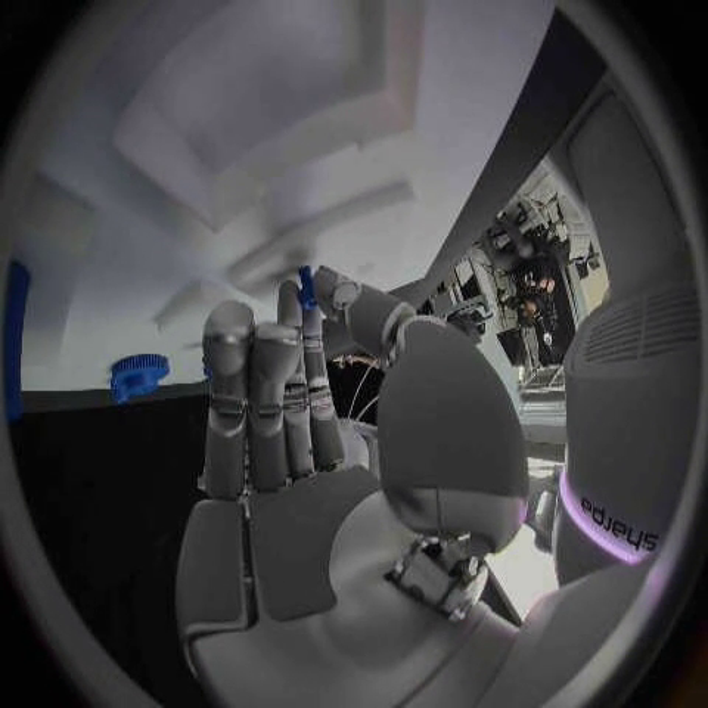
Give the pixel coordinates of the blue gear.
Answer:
[140,376]

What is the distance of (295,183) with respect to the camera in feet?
0.21

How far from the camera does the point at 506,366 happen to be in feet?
8.74

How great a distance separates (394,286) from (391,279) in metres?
0.03

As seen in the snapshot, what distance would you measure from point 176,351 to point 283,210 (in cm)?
16.6

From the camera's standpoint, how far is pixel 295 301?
0.11 meters

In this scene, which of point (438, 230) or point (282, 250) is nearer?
point (282, 250)

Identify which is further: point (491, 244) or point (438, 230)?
point (491, 244)

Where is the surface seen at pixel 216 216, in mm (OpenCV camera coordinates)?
(-53, -44, 61)

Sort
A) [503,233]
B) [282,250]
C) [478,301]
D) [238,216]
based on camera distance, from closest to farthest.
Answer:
1. [238,216]
2. [282,250]
3. [478,301]
4. [503,233]

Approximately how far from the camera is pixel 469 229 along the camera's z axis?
14.9cm

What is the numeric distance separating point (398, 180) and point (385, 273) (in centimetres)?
10.1

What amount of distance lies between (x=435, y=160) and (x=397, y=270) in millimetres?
116

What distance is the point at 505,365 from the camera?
8.790ft

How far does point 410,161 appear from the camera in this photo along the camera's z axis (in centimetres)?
7.0

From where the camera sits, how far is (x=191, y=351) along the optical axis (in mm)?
166

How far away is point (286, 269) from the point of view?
11.2cm

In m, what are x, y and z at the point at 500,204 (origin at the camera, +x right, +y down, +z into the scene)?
(0.127, -0.099, 0.118)
